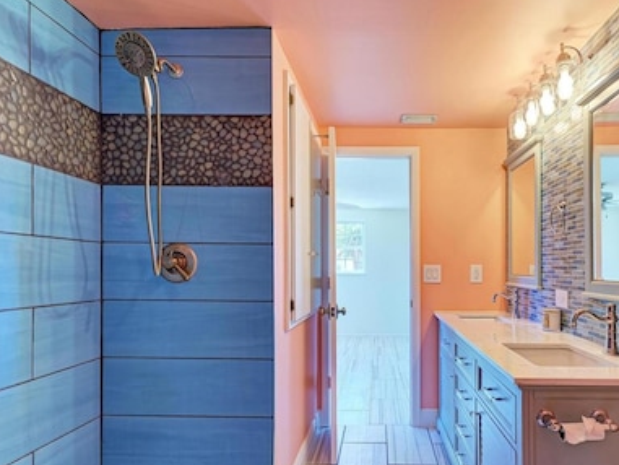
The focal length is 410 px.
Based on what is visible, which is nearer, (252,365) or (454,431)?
(252,365)

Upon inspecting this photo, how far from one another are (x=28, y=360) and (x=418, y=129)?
2.56m

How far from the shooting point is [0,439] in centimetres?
135

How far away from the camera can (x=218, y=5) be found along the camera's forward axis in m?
1.71

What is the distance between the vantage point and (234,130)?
179 cm

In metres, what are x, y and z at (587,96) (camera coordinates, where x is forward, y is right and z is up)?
(1.69, 1.23, 0.60)

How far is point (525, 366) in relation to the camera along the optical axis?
1.29m

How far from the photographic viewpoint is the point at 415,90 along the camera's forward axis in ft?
7.70

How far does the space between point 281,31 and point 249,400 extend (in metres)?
1.56

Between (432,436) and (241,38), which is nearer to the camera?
(241,38)

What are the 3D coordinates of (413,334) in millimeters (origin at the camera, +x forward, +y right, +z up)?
(2933, 791, -761)

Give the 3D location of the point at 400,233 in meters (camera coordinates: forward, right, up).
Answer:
(6.80, 1.58, -0.03)

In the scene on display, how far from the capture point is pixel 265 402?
66.7 inches

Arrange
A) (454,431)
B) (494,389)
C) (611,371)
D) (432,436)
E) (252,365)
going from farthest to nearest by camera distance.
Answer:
(432,436) → (454,431) → (252,365) → (494,389) → (611,371)

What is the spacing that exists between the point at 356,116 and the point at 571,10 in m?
1.49

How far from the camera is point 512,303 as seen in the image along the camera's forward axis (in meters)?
2.58

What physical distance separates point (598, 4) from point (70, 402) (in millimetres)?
2487

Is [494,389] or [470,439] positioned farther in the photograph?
[470,439]

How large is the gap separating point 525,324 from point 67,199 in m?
2.32

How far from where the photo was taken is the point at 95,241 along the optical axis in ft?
5.97

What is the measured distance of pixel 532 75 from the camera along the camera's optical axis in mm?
2071

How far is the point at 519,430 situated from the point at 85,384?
5.26 feet

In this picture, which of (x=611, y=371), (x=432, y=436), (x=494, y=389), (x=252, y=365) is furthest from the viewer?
(x=432, y=436)
